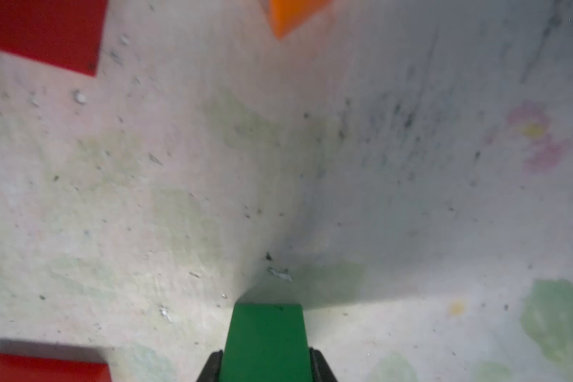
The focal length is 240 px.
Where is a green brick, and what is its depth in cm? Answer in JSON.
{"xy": [265, 374], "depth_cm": 7.8}
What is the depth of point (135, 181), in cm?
9.7
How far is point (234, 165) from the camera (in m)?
0.093
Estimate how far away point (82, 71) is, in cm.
8.0
